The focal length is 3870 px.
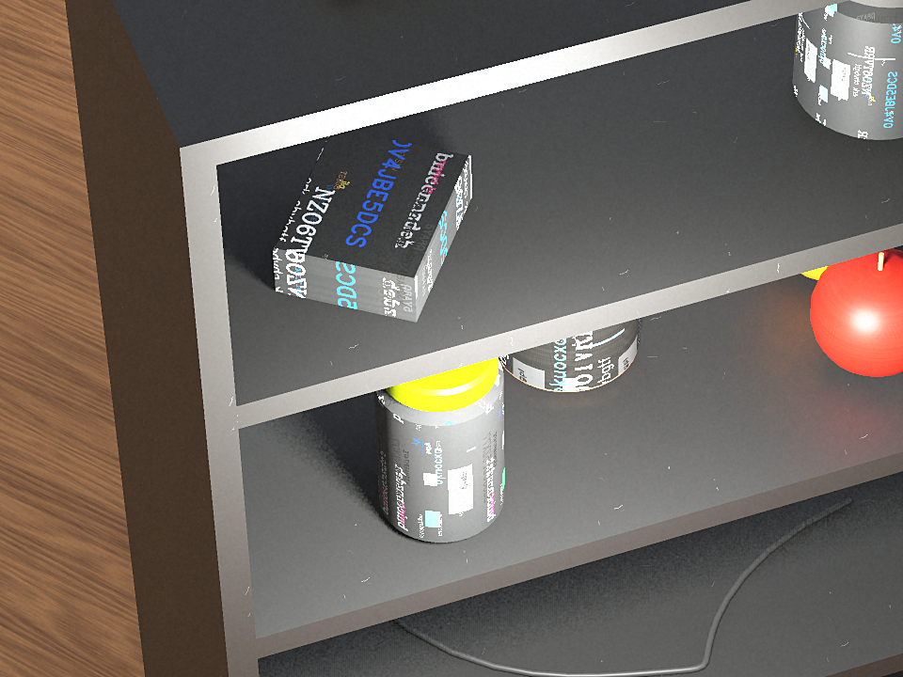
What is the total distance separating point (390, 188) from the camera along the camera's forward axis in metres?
1.755

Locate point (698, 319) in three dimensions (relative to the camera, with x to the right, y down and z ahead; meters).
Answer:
(0.125, -0.010, 1.959)

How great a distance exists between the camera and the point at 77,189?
2518 mm

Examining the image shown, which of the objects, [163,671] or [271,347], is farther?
[163,671]

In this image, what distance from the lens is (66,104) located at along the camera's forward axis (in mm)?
2574

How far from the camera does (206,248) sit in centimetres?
162.7

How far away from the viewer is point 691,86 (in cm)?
184.1

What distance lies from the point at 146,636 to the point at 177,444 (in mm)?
305

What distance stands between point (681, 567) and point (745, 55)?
32.9cm

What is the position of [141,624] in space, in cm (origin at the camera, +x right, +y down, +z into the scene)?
(-16.7, 15.4, 208.4)

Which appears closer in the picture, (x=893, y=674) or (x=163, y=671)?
(x=163, y=671)

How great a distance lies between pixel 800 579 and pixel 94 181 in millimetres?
465

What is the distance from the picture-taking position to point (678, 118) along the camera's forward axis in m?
1.825

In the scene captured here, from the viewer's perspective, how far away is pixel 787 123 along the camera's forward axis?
182.2 centimetres

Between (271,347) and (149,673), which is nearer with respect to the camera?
(271,347)

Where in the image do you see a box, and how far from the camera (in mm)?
(372,225), 1739 mm

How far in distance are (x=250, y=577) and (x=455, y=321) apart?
160 mm

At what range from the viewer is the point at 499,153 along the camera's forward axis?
5.941ft
